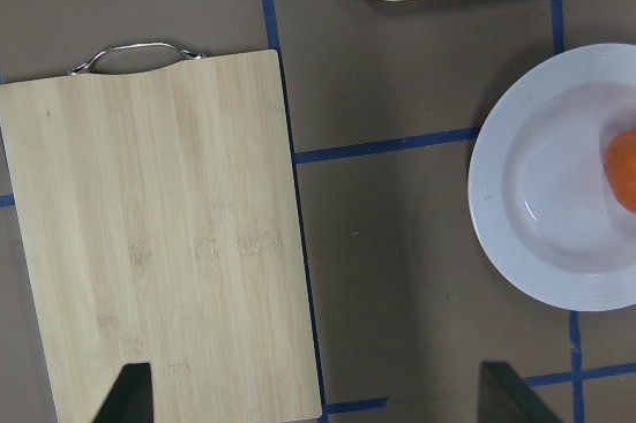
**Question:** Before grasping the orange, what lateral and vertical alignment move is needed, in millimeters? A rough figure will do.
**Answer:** right: 266 millimeters, up: 49 millimeters

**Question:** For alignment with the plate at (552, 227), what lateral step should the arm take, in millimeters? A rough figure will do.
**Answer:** right: 232 millimeters

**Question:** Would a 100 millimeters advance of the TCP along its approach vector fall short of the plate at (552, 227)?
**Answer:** yep

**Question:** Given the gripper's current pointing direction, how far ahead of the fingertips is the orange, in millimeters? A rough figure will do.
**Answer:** approximately 280 millimeters

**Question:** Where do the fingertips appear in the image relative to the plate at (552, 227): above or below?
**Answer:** below

